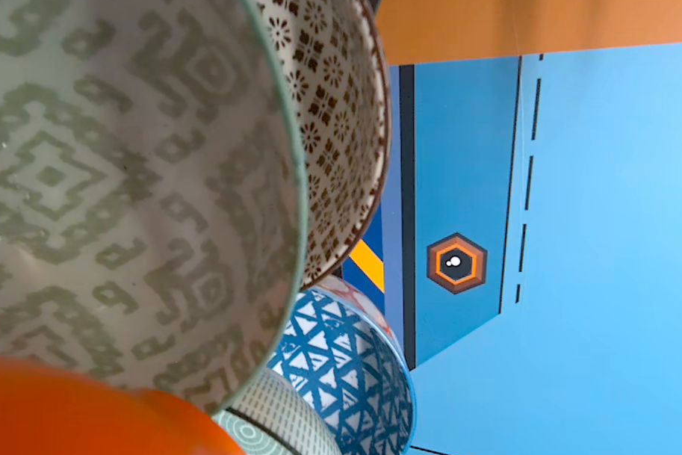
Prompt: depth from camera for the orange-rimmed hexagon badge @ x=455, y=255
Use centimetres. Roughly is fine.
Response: 38

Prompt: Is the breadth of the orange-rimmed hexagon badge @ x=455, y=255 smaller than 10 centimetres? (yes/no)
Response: yes

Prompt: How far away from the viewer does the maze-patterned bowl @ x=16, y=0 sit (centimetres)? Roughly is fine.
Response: 12

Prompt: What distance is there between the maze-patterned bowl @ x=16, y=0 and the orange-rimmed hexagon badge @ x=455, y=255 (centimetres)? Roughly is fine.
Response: 32

